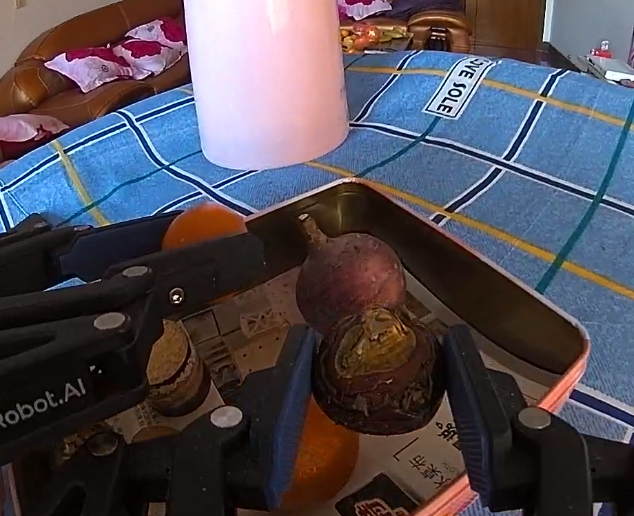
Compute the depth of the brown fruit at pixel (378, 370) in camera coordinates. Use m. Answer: 0.105 m, roughly.
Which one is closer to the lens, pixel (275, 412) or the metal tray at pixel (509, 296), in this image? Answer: Pixel (275, 412), I think.
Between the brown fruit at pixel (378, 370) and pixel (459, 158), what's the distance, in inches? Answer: Roughly 9.8 in in a straight line.
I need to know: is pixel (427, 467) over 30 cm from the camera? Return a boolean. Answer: False
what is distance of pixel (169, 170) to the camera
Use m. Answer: The depth is 0.354 m.
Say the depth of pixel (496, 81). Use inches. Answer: 12.9 in from the camera.
